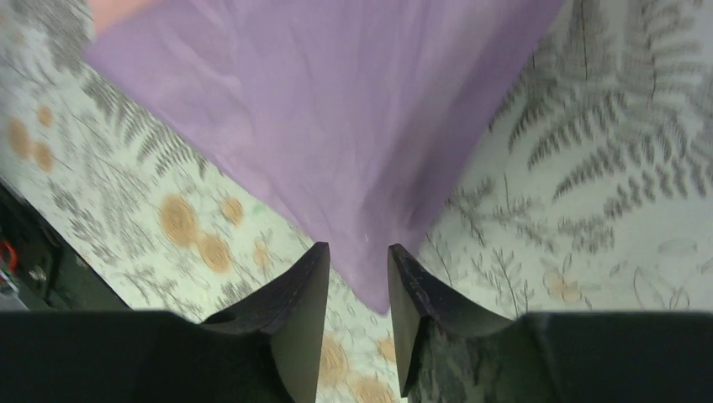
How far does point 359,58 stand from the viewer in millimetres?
190

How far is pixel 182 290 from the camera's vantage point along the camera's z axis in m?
0.29

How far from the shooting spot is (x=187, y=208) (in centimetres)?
26.6

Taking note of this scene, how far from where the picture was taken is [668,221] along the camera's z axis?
0.15m

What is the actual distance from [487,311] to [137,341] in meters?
0.07

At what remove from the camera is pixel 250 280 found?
0.834ft

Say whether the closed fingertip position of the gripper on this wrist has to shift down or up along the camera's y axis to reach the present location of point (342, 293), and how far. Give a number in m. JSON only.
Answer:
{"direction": "down", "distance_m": 0.036}

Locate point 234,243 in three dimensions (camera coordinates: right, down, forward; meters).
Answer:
(-0.088, 0.027, 0.254)

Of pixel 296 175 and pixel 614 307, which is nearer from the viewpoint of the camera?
pixel 614 307

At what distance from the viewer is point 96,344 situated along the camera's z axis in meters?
0.03

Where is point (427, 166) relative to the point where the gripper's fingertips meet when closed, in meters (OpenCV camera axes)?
(0.035, -0.038, 0.036)

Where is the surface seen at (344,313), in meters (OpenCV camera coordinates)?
(-0.010, 0.067, 0.226)

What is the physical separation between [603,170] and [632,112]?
0.083 feet

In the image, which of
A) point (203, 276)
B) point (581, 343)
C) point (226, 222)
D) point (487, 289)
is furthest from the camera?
point (203, 276)

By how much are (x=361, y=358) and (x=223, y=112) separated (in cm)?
18.0

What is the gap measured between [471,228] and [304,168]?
0.10 m

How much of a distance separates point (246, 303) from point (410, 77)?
13.9 centimetres

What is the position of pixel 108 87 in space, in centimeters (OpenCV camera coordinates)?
(-19.3, -9.1, 27.6)

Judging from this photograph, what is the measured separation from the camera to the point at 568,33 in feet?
0.49

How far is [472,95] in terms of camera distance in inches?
6.72

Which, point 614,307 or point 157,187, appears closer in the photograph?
point 614,307

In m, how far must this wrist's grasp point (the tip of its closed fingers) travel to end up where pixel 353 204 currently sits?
0.06

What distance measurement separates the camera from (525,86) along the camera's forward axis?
16.1 cm

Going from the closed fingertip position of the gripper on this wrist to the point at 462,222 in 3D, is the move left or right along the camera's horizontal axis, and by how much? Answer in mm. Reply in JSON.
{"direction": "right", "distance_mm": 53}

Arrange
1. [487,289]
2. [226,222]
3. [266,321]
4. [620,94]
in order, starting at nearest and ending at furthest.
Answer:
1. [266,321]
2. [620,94]
3. [487,289]
4. [226,222]

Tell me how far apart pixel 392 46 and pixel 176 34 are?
0.15 meters
